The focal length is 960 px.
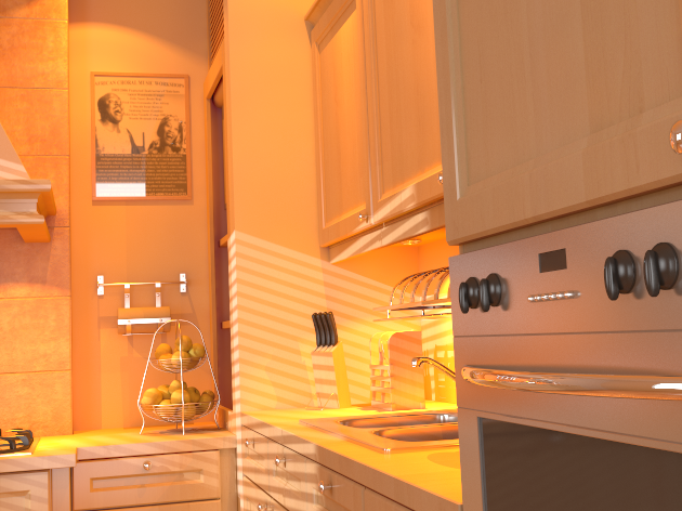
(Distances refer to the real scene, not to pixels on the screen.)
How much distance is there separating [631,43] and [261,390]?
2.29 meters

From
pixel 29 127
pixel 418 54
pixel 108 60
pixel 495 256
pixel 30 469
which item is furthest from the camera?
pixel 108 60

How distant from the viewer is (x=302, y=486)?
2.12 metres

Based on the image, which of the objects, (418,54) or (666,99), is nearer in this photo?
(666,99)

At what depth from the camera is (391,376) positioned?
2.72 m

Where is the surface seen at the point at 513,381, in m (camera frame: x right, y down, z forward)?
(0.17, 0.13, 0.96)

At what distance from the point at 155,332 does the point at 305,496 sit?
1.33 m

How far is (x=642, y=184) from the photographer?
0.80 meters

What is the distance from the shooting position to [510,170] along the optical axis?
41.9 inches

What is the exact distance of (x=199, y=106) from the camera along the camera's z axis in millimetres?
3719

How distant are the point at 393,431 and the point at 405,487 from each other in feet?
2.29

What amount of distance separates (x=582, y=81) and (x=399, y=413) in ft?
5.57

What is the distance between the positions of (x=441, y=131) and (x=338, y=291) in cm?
184

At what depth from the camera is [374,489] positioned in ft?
5.21

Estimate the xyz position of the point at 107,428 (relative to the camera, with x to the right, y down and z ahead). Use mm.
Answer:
(-846, 625, 3528)

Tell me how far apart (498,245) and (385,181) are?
1324 millimetres

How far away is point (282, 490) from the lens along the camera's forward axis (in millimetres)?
2344

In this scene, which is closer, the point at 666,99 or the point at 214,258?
the point at 666,99

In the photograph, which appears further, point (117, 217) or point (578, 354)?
point (117, 217)

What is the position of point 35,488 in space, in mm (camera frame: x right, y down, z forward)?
(-858, 654, 2740)

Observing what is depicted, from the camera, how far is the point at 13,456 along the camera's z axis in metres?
2.76

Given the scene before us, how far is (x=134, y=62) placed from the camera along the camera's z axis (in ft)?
12.0

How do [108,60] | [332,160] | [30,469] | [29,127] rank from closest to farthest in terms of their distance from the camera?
[30,469] → [332,160] → [29,127] → [108,60]
